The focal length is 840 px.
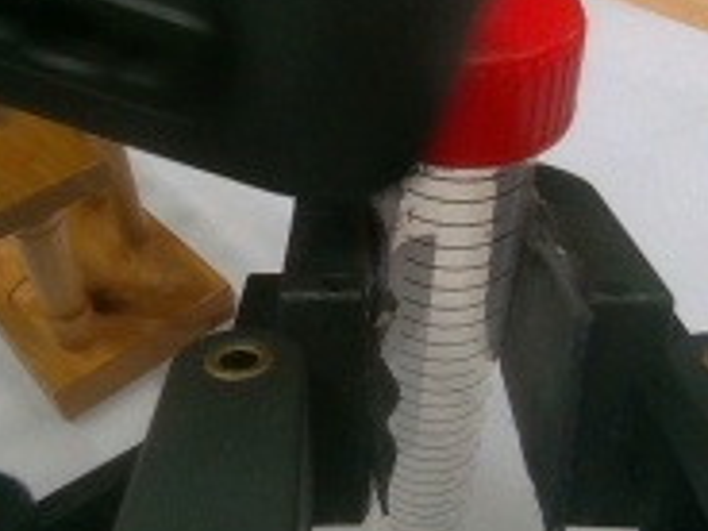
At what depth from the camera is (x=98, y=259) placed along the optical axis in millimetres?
302

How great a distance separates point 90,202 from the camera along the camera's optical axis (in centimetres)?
31.9

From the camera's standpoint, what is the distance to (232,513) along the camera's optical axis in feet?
0.212

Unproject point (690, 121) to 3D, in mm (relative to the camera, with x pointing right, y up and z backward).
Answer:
(148, 64, -362)

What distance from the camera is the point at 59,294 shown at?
257mm

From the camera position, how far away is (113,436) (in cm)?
26.6

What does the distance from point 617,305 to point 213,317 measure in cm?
22.0

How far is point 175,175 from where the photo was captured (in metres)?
0.362

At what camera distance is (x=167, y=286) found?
0.291 metres

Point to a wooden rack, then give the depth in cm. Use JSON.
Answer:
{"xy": [25, 228], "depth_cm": 22.1}

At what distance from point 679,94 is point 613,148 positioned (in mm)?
54

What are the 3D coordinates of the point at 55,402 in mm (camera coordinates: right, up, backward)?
(-92, -42, -264)

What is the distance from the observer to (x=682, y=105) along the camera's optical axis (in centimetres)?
37.0

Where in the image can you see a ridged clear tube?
(448, 363)

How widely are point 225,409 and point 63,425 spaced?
8.57 inches
